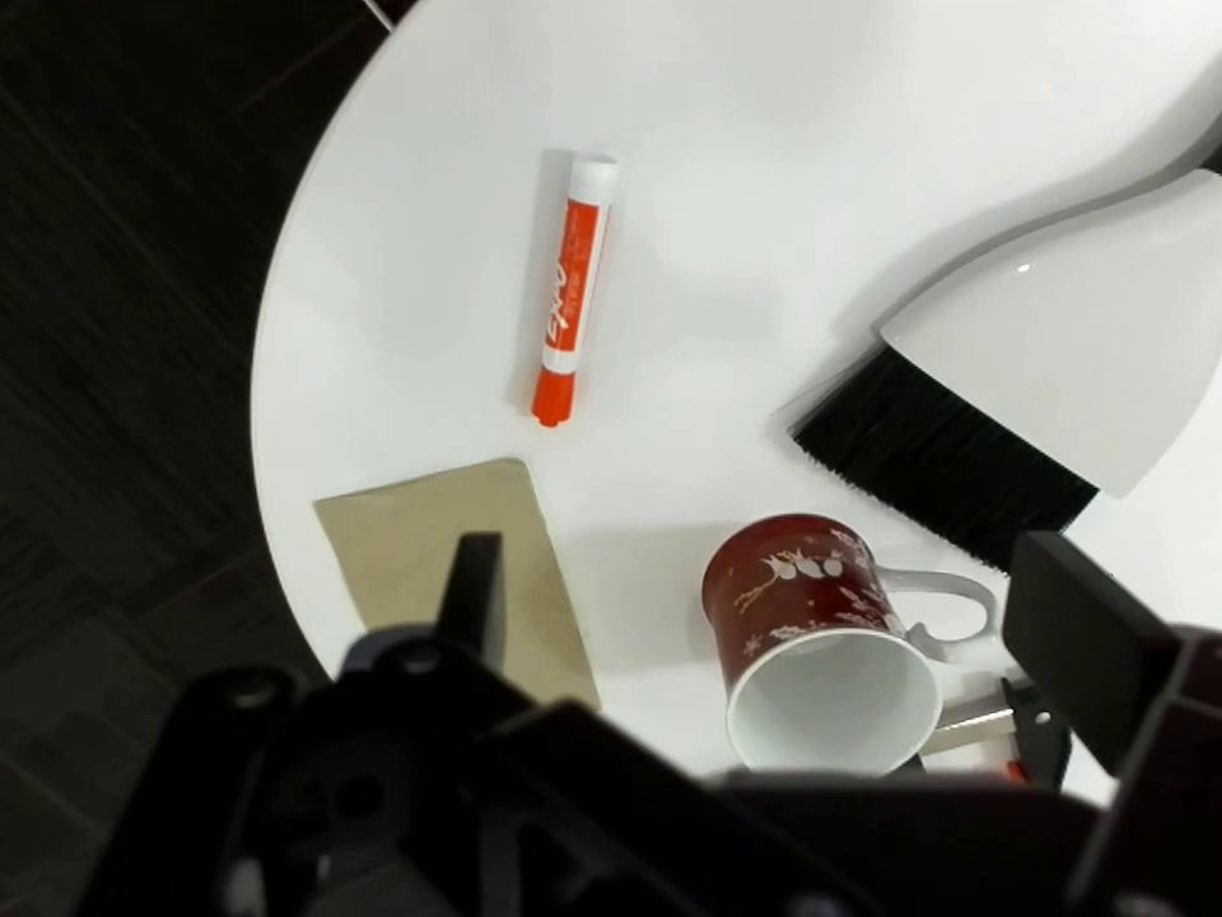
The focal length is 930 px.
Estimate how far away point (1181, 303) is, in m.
0.39
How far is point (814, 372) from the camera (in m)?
0.43
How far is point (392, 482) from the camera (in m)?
0.46
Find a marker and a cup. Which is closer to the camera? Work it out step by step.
Marker: at (596, 170), depth ≈ 37.2 cm
Cup: at (828, 666), depth ≈ 46.5 cm
Depths: 37.2 < 46.5
Answer: marker
